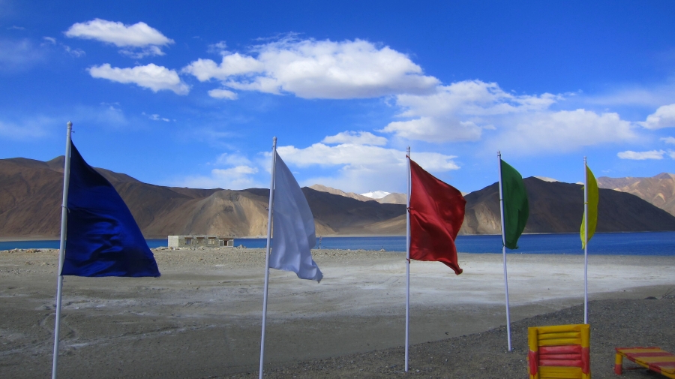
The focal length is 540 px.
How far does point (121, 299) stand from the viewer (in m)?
15.7

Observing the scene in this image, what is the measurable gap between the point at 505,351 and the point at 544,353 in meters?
2.46

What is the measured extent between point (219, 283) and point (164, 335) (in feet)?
32.0

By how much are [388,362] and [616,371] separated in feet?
9.63

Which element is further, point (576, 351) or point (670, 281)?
point (670, 281)

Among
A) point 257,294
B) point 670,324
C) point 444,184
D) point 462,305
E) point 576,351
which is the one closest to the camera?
point 576,351

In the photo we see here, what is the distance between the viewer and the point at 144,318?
1270 centimetres

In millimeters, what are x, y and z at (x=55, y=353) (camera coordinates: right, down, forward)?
(-2938, 1714, 5664)

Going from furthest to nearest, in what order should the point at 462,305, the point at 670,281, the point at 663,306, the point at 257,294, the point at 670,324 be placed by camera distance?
the point at 670,281
the point at 257,294
the point at 462,305
the point at 663,306
the point at 670,324

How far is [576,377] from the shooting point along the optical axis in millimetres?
5836

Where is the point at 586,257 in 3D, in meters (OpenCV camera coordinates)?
(4.32, 1.18, 9.42)

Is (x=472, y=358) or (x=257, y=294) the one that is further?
(x=257, y=294)

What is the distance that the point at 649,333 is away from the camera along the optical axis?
9.23 meters

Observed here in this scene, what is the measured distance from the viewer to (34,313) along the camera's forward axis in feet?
43.5

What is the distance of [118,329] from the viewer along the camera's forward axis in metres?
11.4

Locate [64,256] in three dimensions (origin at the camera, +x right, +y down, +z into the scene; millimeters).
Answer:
(-2888, 707, 5750)

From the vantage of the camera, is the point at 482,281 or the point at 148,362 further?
the point at 482,281

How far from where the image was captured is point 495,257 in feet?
114

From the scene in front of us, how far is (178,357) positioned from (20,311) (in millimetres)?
6899

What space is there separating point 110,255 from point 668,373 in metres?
6.25

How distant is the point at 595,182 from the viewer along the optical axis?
952cm

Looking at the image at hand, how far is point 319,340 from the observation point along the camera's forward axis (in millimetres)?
10328

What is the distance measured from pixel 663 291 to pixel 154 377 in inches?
648
